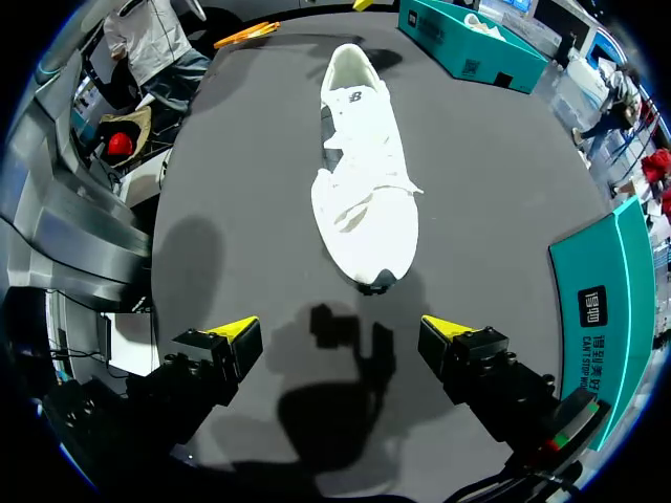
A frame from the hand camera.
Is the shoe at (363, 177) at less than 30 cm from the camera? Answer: Yes
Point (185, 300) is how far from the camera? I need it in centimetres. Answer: 24.0
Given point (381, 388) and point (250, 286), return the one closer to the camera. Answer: point (381, 388)
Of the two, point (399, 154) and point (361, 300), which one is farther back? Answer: point (361, 300)
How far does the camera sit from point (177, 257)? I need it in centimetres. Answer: 25.9
